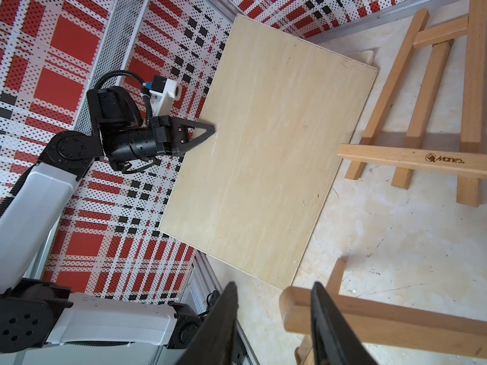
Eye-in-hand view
(1) Where is the pale board near column 286, row 99 relative to my fingertips, in my own frame? Reply in plain English.
Solution: Relative to the jaws and in their own frame, the pale board near column 286, row 99 is 31 mm to the right, 39 mm up and 373 mm forward.
(2) How far is the wooden leg near column 381, row 323 laterally from where the fingertips are? Reply in plain English.
Solution: The TCP must translate sideways to align with the wooden leg near column 381, row 323, by 67 mm to the right.
(3) What movement along the gripper's own three axes takes its tips to the wooden easel near column 467, row 164? Reply in plain English.
Solution: In the tool frame, the wooden easel near column 467, row 164 is offset from the fingertips by 217 mm to the right, 1 mm up and 149 mm forward.
(4) image from the wrist: is it up or down to get on the wooden leg near column 381, row 323
Reply in plain English.
Solution: Per the wrist feed, pointing the jaws at the wooden leg near column 381, row 323 needs a move down.
(5) Please estimate how far the wooden leg near column 381, row 323 lies ahead of the gripper tips along its pointing axis. Reply in plain English.
Solution: Along the gripper's pointing direction, the wooden leg near column 381, row 323 lies ahead of the fingertips by 11 mm.
